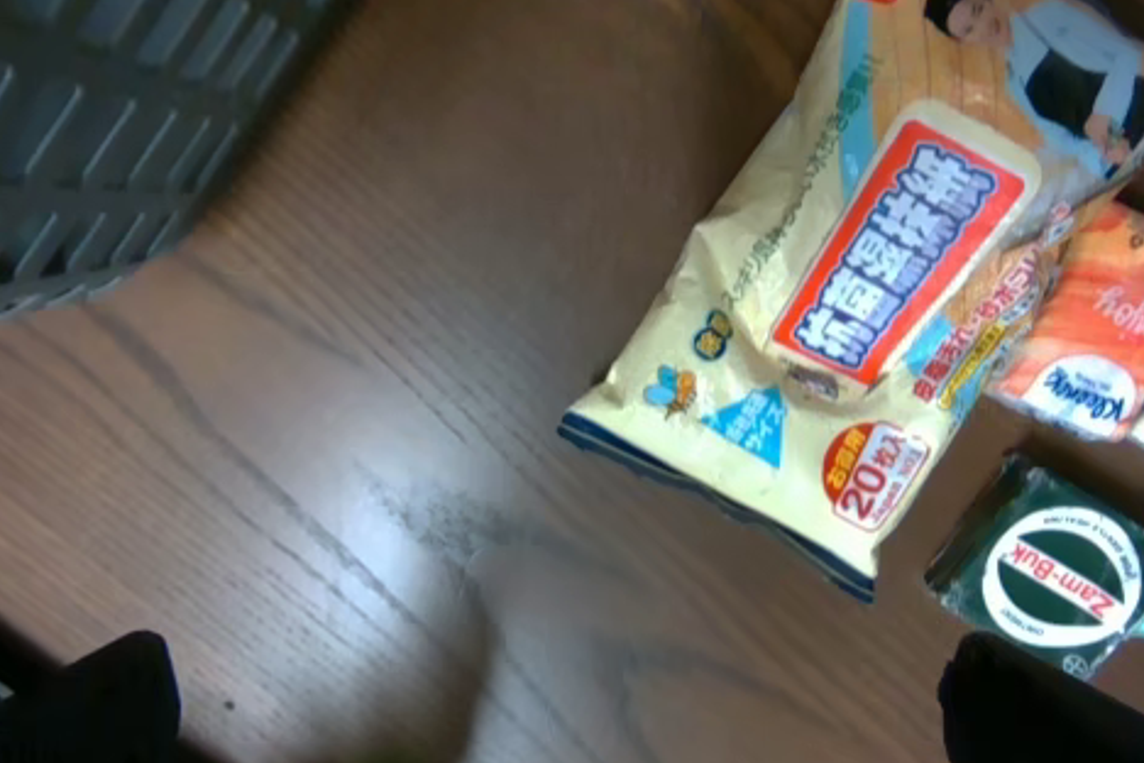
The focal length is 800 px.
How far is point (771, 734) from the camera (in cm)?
33.7
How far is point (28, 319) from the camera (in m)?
0.334
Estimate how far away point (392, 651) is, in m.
0.346
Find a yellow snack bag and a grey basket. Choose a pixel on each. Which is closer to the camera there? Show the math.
Yellow snack bag: at (981, 106), depth ≈ 23.9 cm
Grey basket: at (15, 103), depth ≈ 16.6 cm
Compare the depths: 16.6 < 23.9
Answer: grey basket
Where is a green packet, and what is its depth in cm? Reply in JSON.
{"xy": [1052, 571], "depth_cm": 28.8}
